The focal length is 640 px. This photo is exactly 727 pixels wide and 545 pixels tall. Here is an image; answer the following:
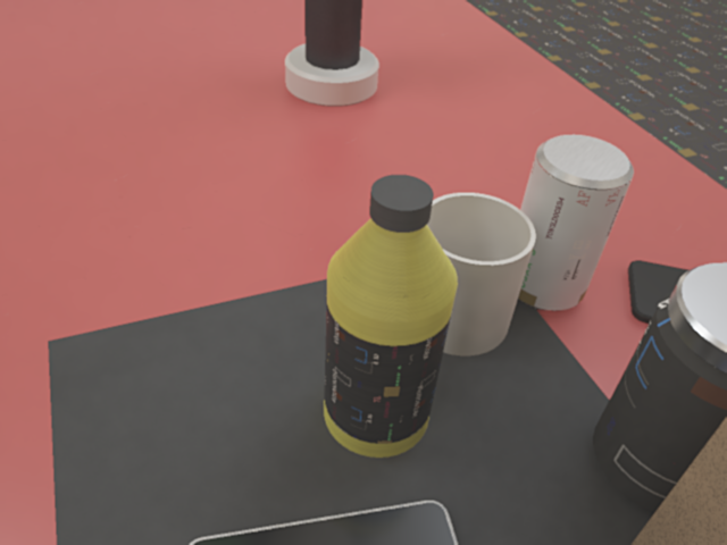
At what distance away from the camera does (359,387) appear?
1.152 feet

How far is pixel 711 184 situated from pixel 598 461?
0.39m

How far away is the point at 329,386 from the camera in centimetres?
37.6

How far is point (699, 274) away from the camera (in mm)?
327

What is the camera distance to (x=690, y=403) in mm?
314

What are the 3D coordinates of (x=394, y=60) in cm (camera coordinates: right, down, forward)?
(4.1, -27.5, 82.5)

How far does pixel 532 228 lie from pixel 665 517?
19.5 cm

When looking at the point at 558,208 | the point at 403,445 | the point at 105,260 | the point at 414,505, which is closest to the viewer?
the point at 414,505

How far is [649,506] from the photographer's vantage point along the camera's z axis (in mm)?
369

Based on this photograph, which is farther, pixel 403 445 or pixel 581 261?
pixel 581 261

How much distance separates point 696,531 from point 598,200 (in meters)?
0.22

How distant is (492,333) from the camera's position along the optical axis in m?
0.45

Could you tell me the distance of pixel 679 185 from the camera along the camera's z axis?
642 mm

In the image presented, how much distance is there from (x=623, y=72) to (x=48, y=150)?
2252 millimetres

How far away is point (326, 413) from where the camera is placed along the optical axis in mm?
402

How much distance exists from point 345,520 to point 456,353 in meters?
0.15

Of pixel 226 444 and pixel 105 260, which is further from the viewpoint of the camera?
pixel 105 260

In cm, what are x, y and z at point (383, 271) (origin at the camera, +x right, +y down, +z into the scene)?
(1.0, 0.0, 30.7)

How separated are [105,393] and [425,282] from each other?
0.779 feet

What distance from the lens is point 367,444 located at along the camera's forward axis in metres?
0.38

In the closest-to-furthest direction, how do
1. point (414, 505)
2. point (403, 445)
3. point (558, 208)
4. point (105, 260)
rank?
point (414, 505)
point (403, 445)
point (558, 208)
point (105, 260)

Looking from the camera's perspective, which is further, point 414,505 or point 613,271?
point 613,271

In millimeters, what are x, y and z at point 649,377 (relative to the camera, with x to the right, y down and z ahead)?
(150, 55, 333)
